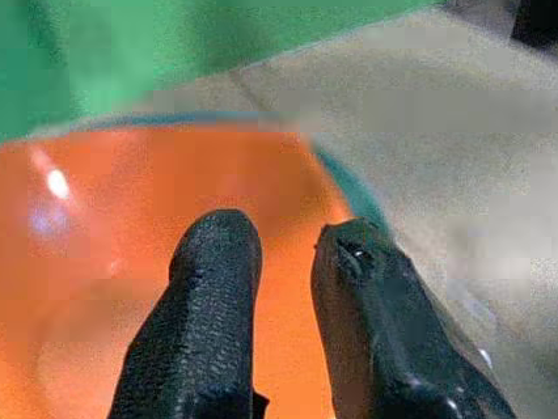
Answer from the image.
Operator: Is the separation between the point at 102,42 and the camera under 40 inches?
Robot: yes
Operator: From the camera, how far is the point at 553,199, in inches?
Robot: 12.5 inches
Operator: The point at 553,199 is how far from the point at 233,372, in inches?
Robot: 11.9 inches
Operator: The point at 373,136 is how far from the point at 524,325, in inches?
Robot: 6.5 inches
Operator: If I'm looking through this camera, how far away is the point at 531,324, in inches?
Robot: 10.0 inches
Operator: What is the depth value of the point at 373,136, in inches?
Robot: 14.7 inches
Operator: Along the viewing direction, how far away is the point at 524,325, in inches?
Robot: 10.0 inches
